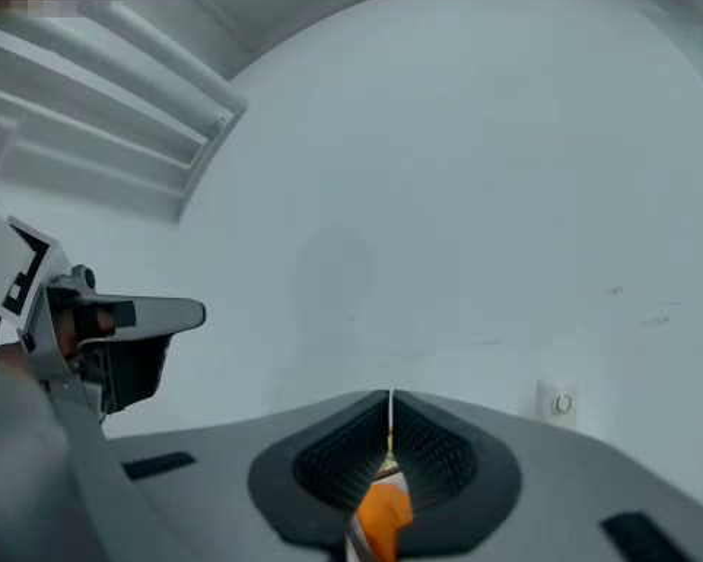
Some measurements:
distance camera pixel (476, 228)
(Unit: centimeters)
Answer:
Roughly 36.0 centimeters from the viewpoint.
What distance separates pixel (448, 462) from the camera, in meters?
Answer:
Approximately 0.059 meters.
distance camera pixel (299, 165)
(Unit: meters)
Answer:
Depth: 0.602 meters.
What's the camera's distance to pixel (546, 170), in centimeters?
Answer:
I'd estimate 29.2 centimeters.
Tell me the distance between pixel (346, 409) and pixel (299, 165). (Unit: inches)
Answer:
My estimate is 26.1 inches.
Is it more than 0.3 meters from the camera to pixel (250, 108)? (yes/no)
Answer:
Yes.
